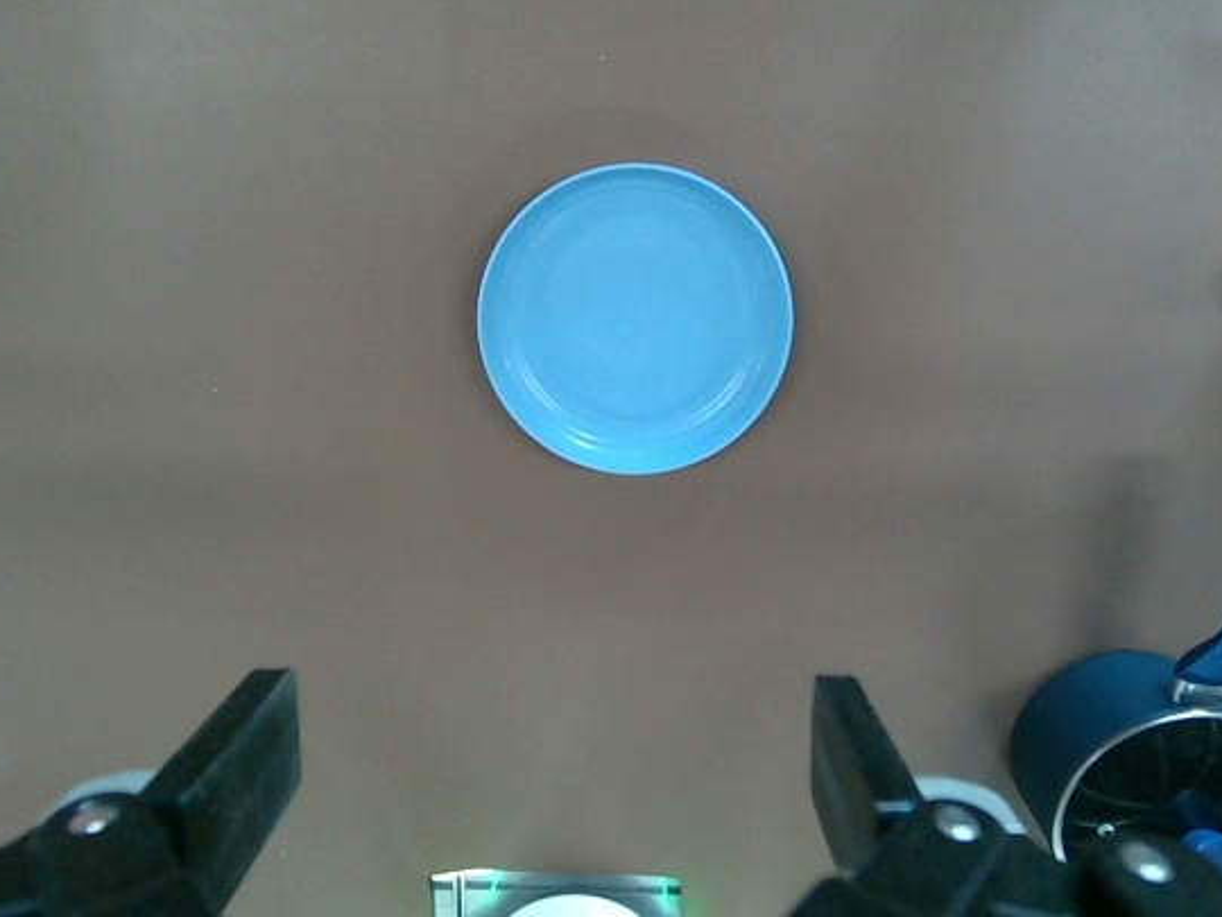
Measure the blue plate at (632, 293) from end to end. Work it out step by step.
Actual size ≈ 20.0 cm
Endpoints: (524, 429), (745, 208)
Size in pixels = √((745 - 524)² + (429 - 208)²) = 313 px
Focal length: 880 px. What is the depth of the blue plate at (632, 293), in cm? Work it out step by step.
Distance = focal length · actual size / size in pixels = 880 · 20.0 / 313 = 56.2 cm
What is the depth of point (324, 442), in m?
0.594
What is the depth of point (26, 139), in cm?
54.8
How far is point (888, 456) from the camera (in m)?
0.595
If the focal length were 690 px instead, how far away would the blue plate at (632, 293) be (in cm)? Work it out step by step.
Distance = focal length · actual size / size in pixels = 690 · 20.0 / 313 = 44.1 cm
